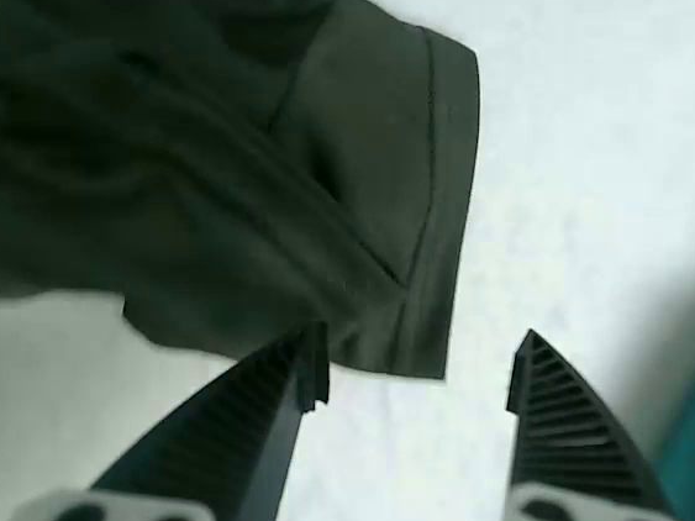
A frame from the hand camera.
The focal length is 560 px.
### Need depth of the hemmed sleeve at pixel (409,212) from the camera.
19.1 cm

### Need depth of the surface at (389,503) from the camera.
19.9 cm

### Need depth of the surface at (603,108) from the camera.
19.3 cm

